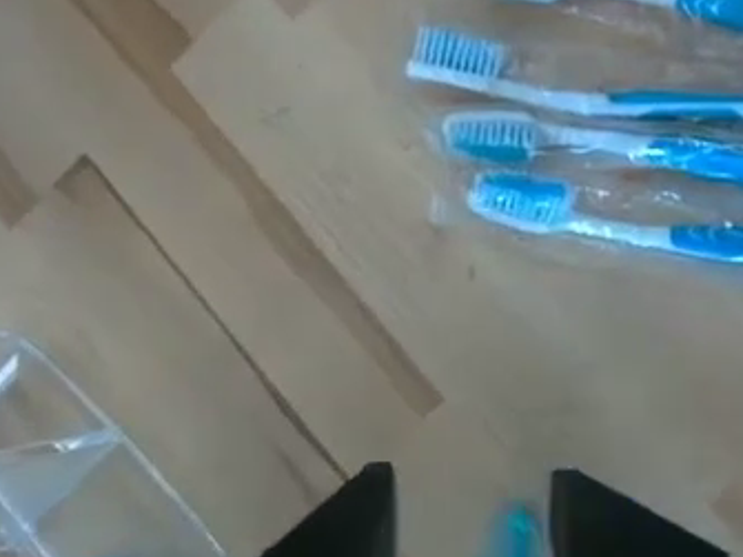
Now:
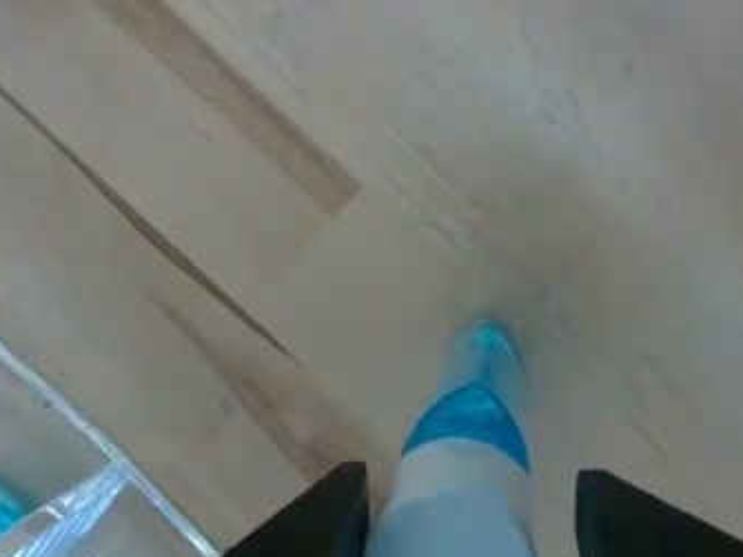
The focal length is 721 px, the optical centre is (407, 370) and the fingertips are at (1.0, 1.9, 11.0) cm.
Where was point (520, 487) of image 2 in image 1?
out of view
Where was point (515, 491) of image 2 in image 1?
out of view
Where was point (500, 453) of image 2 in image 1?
out of view
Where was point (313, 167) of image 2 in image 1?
[412, 381]
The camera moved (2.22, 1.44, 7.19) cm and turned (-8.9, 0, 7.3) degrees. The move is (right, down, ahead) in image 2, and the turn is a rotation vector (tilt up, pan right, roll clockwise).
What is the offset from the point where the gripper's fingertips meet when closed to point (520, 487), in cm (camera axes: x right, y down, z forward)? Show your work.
Match in image 1: out of view, so can't triangulate
Depth by eye ≈ 9.7 cm
Right of the camera = (x - centre x) · depth / focal length = (520 - 407) · 9.7 / 721 = 1.5 cm
Down from the camera = (y - centre y) · depth / focal length = (487 - 370) · 9.7 / 721 = 1.6 cm
Offset = (right, down, depth) - fingertips = (1.5, 1.6, 9.7) - (1.0, 1.9, 11.0) = (0.5, -0.3, -1.3) cm
Between the fingers? yes
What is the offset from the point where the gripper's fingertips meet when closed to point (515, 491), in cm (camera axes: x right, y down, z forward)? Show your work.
Match in image 1: out of view, so can't triangulate
Depth by eye ≈ 9.4 cm
Right of the camera = (x - centre x) · depth / focal length = (515 - 407) · 9.4 / 721 = 1.4 cm
Down from the camera = (y - centre y) · depth / focal length = (491 - 370) · 9.4 / 721 = 1.6 cm
Offset = (right, down, depth) - fingertips = (1.4, 1.6, 9.4) - (1.0, 1.9, 11.0) = (0.4, -0.3, -1.6) cm
Between the fingers? yes
